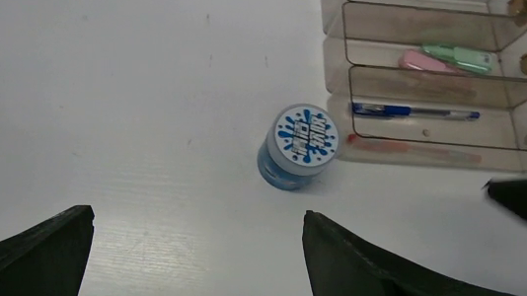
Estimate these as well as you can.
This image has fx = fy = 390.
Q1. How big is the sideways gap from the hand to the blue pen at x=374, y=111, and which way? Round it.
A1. right by 18 cm

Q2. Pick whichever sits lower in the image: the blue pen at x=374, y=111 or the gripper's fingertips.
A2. the gripper's fingertips

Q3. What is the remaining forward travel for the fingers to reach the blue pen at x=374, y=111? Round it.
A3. ~25 cm

